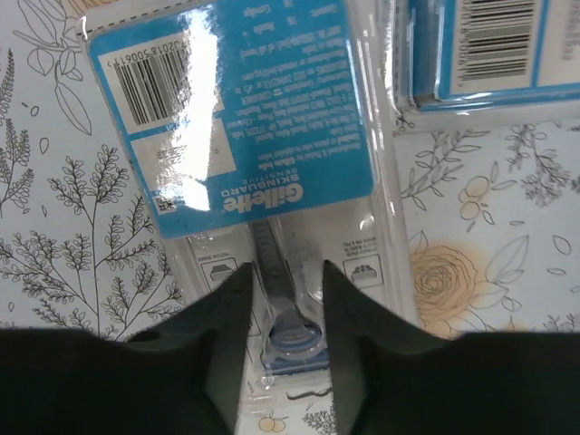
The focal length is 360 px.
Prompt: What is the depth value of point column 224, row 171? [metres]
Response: 0.121 m

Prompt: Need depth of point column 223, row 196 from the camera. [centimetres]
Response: 12.4 cm

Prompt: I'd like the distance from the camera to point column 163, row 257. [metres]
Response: 0.160 m

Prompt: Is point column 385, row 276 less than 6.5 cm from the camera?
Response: no

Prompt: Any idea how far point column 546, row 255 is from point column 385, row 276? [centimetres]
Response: 7.1 cm

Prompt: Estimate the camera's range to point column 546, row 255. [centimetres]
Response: 15.6 cm

